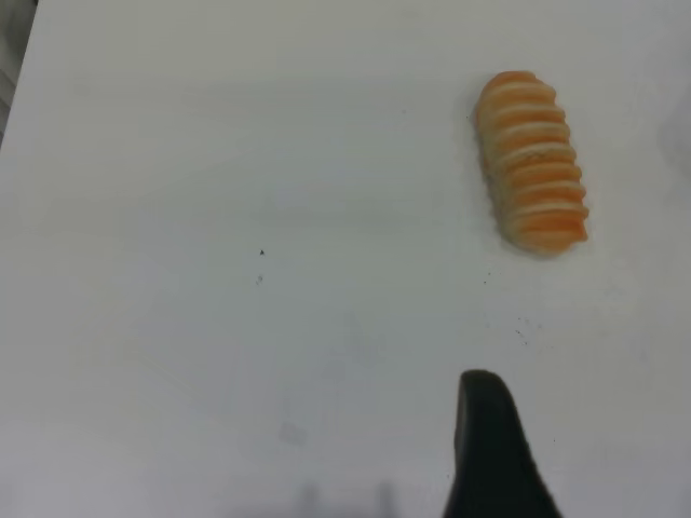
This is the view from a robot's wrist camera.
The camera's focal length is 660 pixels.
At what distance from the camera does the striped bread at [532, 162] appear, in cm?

47.3 cm, roughly.

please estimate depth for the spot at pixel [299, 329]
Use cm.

46.5 cm.

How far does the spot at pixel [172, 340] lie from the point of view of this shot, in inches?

Roughly 18.1 in from the viewpoint.

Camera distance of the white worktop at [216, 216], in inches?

Somewhere near 19.5 in.

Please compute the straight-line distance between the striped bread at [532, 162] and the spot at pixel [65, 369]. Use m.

roughly 0.354 m

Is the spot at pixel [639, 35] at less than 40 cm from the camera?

No.

